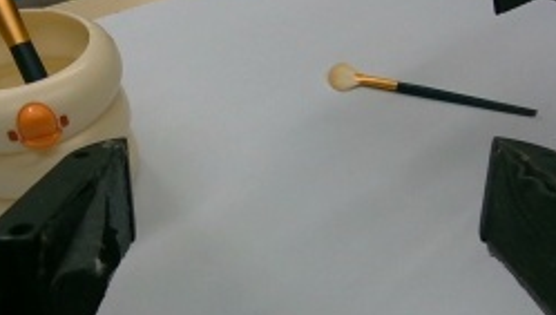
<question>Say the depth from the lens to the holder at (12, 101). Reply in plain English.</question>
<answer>It's 21.1 centimetres away.</answer>
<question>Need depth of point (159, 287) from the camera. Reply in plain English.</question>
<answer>About 25.8 centimetres from the camera.</answer>
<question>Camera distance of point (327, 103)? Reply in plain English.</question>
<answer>It's about 38.0 centimetres away.</answer>
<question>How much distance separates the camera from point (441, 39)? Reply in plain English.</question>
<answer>I'd say 46.1 centimetres.</answer>
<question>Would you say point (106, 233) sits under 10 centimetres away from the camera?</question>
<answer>Yes</answer>
